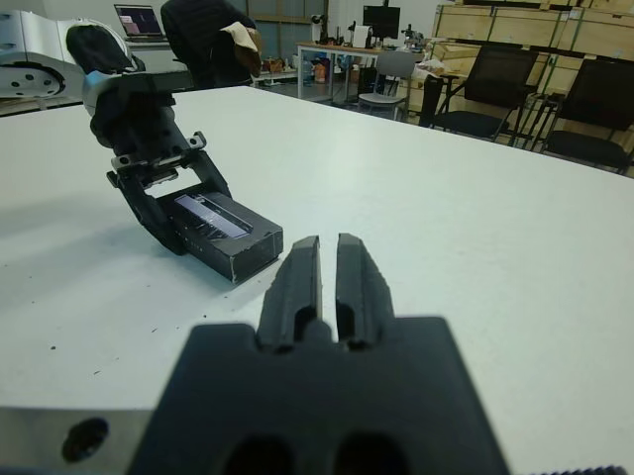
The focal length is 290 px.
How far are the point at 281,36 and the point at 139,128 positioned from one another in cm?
474.5

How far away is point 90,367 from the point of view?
0.543 feet

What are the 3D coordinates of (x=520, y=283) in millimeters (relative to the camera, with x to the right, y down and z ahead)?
(160, 25, 243)

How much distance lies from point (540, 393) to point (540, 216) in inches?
9.50

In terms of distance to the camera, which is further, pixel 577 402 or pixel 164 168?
pixel 164 168

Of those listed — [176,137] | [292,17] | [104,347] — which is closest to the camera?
[104,347]

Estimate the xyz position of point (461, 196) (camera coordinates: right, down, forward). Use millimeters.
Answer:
(168, -72, 368)

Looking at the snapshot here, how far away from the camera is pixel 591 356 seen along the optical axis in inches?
7.45

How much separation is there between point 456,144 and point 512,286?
0.38 meters

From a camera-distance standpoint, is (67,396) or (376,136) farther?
(376,136)

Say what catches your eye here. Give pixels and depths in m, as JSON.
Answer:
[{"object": "person", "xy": [203, 35], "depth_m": 1.695}]

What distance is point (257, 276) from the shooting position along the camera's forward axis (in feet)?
0.77

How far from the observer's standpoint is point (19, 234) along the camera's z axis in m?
0.26

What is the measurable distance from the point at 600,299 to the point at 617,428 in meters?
0.12

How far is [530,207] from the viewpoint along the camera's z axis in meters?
0.35

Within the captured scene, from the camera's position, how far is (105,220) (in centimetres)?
28.8

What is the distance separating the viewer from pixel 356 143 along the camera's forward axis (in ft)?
1.68

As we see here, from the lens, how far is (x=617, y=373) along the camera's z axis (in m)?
0.18
